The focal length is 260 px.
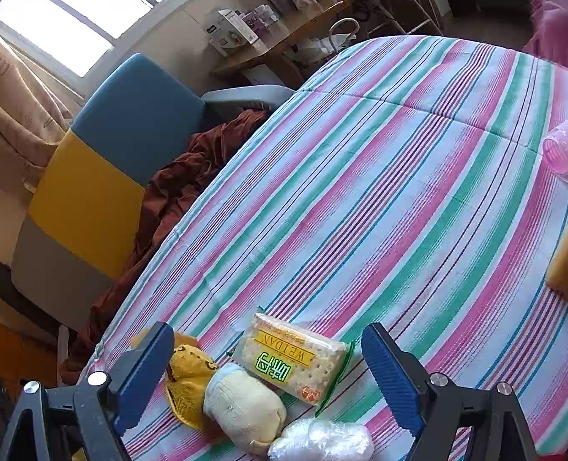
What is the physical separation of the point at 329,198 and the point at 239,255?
0.12 meters

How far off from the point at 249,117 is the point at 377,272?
1.552ft

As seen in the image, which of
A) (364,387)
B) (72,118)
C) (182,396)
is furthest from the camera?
(72,118)

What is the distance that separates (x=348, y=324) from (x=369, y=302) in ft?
0.07

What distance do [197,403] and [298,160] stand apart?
0.966ft

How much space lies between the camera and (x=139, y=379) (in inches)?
2.73

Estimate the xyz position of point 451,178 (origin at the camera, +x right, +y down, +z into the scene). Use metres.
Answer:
(0.150, -0.049, 0.194)

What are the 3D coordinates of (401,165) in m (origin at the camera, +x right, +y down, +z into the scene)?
(0.115, -0.065, 0.233)

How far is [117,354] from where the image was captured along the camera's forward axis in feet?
1.13

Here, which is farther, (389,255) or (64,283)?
(64,283)

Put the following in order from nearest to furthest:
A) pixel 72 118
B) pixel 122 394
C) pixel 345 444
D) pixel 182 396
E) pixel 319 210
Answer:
pixel 122 394, pixel 345 444, pixel 182 396, pixel 319 210, pixel 72 118

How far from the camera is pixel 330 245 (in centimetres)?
23.6

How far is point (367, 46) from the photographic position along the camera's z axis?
1.308 feet

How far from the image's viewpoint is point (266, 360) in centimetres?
18.3

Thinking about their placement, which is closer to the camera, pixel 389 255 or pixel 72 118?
pixel 389 255

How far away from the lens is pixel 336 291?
0.21m

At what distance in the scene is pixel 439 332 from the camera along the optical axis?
0.471 feet

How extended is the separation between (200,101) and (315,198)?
29.74 inches

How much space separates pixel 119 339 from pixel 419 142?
1.747ft

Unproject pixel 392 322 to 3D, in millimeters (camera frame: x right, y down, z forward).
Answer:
(79, 64, 167)

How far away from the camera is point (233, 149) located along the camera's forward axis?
550 mm

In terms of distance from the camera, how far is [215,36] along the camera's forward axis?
86.7cm

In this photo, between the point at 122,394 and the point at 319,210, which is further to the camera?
the point at 319,210
